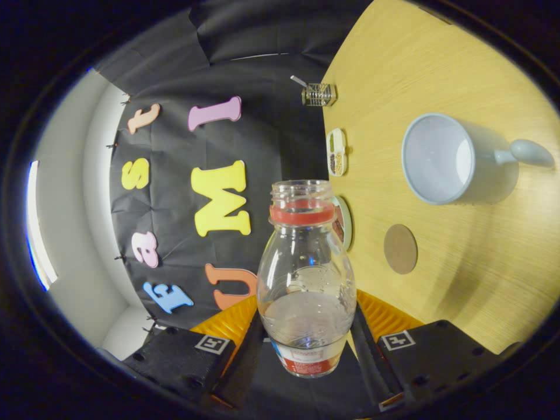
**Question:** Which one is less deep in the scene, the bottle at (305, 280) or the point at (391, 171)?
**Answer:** Pretty sure it's the bottle at (305, 280).

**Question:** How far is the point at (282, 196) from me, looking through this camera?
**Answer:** 3.8in.

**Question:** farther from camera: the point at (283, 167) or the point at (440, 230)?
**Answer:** The point at (283, 167) is farther.

